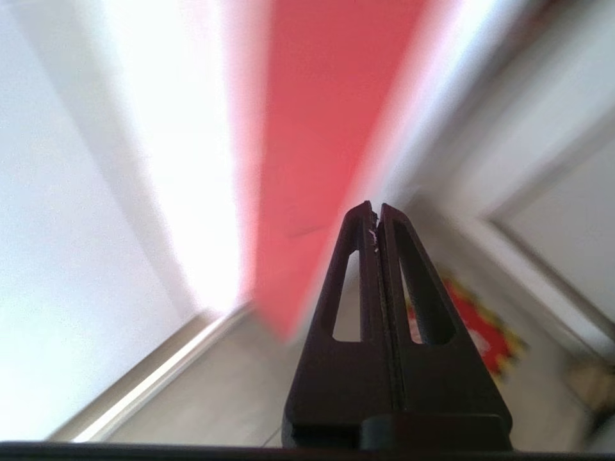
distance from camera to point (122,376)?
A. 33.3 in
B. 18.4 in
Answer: A
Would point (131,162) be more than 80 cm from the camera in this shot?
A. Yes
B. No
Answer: B
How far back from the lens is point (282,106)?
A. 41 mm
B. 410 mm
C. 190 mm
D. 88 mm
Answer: B
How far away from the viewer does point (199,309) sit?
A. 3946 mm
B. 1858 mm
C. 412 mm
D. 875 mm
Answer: D
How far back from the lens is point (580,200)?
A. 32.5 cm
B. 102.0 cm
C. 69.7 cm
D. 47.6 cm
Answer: B
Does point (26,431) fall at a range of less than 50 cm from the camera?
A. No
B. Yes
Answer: A
